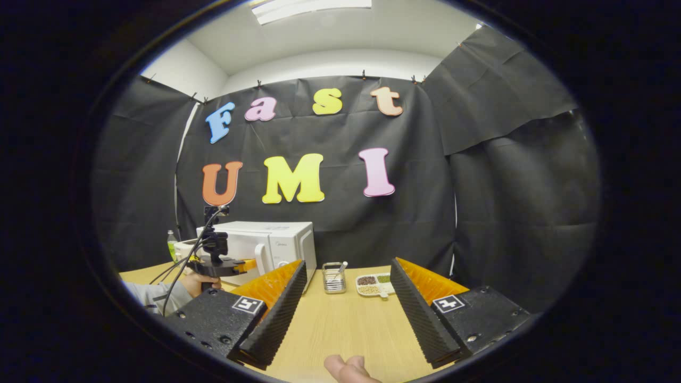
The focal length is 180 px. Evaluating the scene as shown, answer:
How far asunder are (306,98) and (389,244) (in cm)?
117.1

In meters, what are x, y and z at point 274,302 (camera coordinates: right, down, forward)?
(-0.041, 0.074, 0.079)

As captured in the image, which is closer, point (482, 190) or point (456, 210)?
point (482, 190)

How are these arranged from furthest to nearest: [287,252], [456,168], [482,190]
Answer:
[456,168] → [482,190] → [287,252]

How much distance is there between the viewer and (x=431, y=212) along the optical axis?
0.866 m

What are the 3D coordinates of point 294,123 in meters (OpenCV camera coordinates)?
(-0.296, -0.515, 0.955)

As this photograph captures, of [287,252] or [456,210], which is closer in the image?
[287,252]

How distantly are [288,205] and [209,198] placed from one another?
1.855 ft

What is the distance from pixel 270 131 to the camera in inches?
37.17

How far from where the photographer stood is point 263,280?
0.103 meters

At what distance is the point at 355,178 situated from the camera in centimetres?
90.7

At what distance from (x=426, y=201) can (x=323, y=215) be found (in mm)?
578

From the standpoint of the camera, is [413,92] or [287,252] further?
[413,92]

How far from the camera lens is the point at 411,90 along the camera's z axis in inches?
36.77

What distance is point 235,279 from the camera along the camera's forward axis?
1.602ft

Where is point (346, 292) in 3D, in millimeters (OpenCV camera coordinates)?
(16, 393, 519)

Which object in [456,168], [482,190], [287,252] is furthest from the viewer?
[456,168]

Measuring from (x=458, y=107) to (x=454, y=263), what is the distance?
107.7 centimetres

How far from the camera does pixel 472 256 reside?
2.211 feet

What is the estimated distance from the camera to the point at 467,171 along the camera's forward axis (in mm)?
727

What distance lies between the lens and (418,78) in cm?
101.8

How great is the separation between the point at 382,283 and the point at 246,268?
0.481m

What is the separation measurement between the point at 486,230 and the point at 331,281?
771mm
